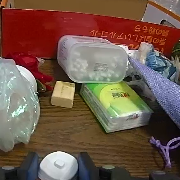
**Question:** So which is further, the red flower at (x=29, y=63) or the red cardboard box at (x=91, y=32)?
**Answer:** the red cardboard box

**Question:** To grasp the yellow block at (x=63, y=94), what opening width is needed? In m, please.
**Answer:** 0.023 m

